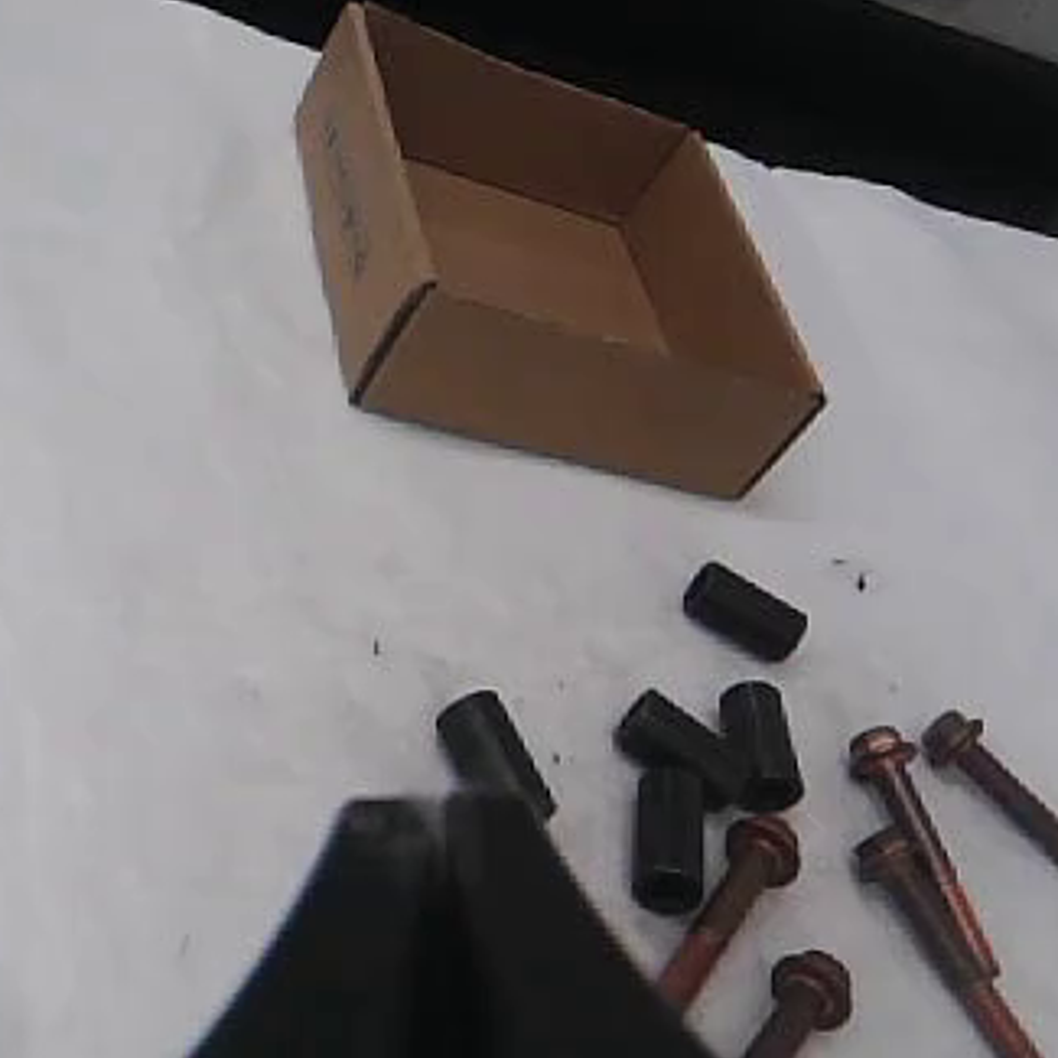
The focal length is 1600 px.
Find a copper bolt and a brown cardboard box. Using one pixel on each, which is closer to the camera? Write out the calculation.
Copper bolt: pixel (952, 737), depth ~ 48.5 cm
Brown cardboard box: pixel (545, 281), depth ~ 57.8 cm
Comparison: 48.5 < 57.8
Closer: copper bolt
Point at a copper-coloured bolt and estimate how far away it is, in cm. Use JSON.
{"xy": [815, 991], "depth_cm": 38.6}
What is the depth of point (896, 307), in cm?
71.5
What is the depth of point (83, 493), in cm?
40.4
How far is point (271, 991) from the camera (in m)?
0.09
